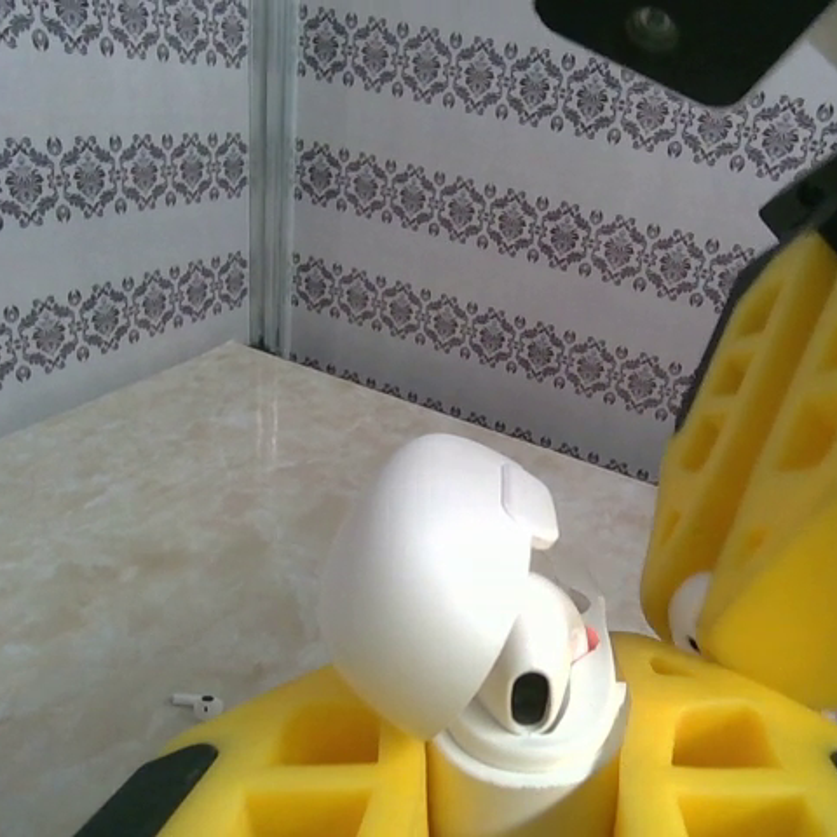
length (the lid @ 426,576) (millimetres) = 28
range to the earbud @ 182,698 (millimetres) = 391
